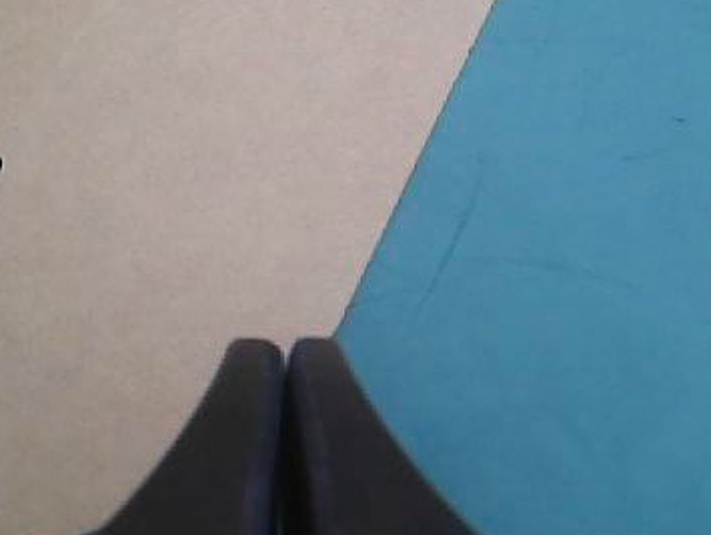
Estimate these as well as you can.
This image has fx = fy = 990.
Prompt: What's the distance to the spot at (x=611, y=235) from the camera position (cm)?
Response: 27.8 cm

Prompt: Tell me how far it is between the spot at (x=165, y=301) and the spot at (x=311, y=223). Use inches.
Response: 1.7 in

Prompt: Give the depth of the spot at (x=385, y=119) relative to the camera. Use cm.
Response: 27.4 cm

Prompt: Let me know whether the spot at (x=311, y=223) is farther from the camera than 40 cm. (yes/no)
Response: No

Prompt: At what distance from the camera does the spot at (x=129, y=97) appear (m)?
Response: 0.267 m

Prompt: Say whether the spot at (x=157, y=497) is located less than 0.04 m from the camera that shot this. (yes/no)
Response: No

